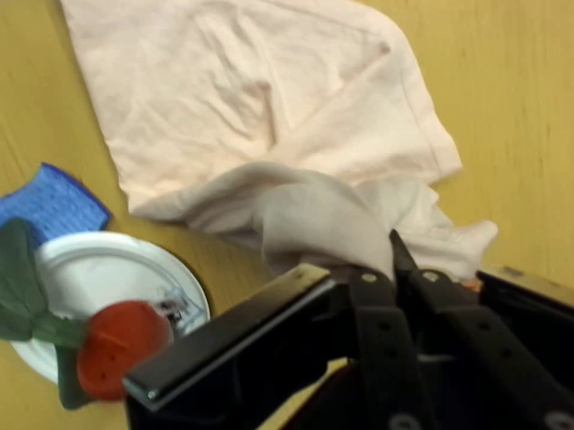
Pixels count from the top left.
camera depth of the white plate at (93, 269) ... 38.8 centimetres
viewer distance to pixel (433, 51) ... 34.8 centimetres
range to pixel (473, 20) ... 34.1 centimetres
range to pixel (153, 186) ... 36.7 centimetres
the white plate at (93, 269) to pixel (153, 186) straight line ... 9.4 centimetres
